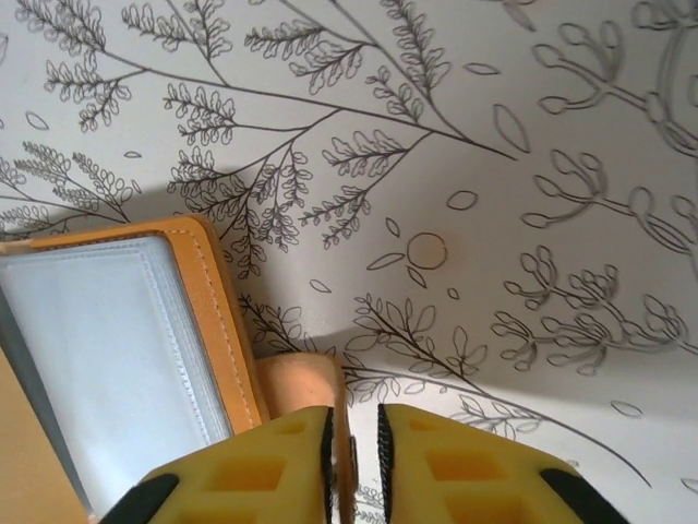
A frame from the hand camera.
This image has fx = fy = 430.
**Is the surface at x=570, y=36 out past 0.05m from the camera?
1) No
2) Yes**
2)

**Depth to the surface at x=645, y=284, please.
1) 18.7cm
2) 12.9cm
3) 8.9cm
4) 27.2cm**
3)

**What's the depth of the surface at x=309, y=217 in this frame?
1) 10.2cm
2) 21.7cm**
1)

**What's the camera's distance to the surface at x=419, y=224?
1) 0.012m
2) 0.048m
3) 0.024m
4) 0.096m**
4)

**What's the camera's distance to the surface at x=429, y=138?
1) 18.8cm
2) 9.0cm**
2)

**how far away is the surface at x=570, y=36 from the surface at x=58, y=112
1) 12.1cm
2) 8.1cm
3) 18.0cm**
1)

